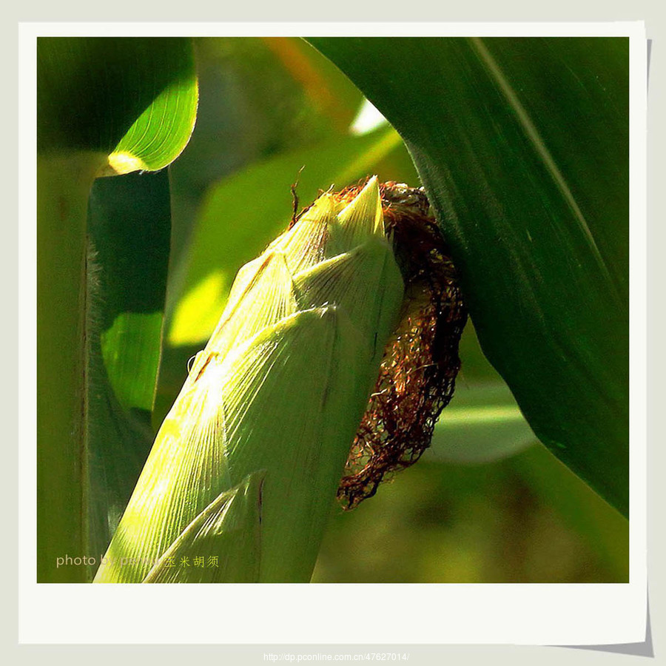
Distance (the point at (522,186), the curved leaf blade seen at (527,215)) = 1.1 centimeters.
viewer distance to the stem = 39.7 centimeters.
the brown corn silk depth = 39.5 centimeters.
